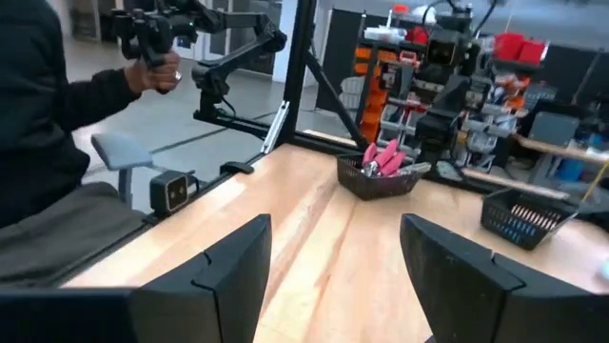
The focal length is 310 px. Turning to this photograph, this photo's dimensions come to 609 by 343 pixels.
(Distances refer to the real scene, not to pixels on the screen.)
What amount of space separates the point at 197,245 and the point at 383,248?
24.6 centimetres

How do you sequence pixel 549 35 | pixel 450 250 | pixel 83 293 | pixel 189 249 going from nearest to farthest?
1. pixel 83 293
2. pixel 450 250
3. pixel 189 249
4. pixel 549 35

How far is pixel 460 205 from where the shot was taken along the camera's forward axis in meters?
0.608

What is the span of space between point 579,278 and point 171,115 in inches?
120.85

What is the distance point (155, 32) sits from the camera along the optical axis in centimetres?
51.1

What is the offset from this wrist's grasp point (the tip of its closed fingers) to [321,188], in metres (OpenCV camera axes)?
(0.016, 0.012, 0.457)

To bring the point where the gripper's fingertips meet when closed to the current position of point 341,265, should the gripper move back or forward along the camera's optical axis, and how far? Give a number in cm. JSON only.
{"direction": "forward", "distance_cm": 26.8}

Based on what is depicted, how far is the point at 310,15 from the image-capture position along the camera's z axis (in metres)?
0.692

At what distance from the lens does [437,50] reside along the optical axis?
20.42 inches

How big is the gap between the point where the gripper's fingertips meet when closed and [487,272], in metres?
0.053

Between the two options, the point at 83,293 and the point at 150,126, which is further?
the point at 150,126

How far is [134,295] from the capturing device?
0.035m

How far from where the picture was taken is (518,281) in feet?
0.198

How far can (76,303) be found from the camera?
35 millimetres

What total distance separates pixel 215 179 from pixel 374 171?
0.932 ft

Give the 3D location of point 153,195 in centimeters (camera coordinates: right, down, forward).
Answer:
(-20.1, 3.2, 40.3)

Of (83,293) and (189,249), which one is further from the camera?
(189,249)

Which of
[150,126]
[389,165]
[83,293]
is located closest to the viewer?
[83,293]

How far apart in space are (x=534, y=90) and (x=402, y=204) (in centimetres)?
195.7

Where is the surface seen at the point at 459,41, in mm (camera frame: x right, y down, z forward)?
(256, -218, 513)

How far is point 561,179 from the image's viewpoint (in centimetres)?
273.2

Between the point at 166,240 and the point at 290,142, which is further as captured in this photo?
the point at 290,142

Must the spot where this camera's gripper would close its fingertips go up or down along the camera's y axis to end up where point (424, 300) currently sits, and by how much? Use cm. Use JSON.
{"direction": "down", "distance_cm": 1.9}

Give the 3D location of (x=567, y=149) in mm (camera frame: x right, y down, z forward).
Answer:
(1559, -133, 1822)

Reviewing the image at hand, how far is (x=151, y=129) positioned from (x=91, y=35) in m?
2.360

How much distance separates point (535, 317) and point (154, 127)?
2819 mm

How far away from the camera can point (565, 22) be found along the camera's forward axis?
2923 mm
